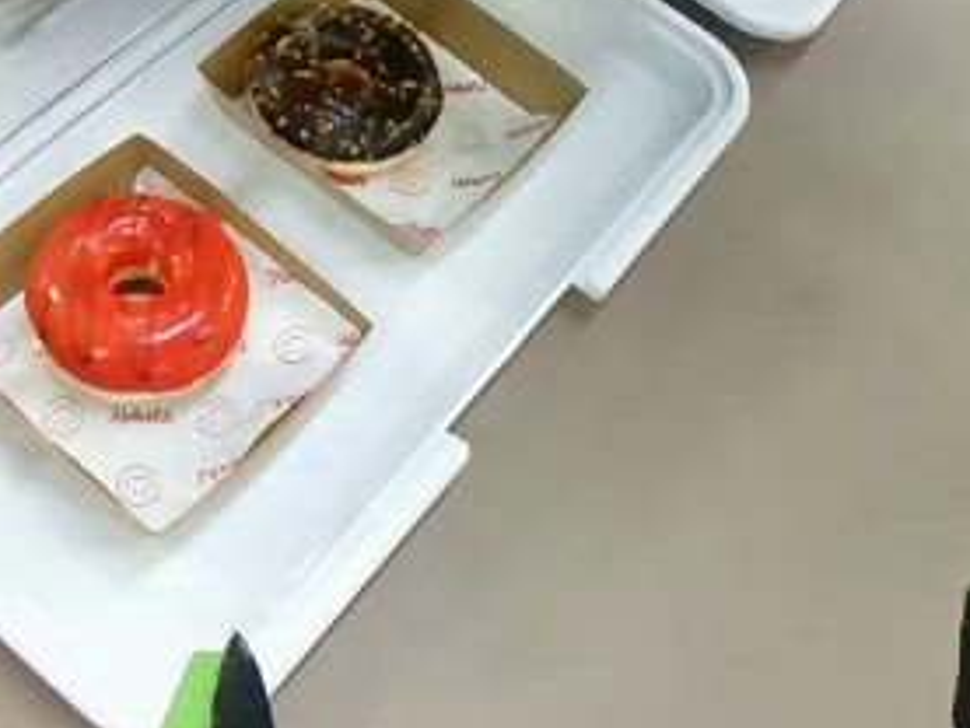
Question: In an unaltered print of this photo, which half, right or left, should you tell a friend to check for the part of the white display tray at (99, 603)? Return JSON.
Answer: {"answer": "left"}

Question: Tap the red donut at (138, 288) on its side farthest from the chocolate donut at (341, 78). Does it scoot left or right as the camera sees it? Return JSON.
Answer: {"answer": "right"}

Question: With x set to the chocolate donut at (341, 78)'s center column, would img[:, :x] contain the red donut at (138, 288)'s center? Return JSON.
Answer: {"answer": "yes"}

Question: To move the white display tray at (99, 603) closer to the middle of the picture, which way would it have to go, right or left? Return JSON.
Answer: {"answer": "right"}

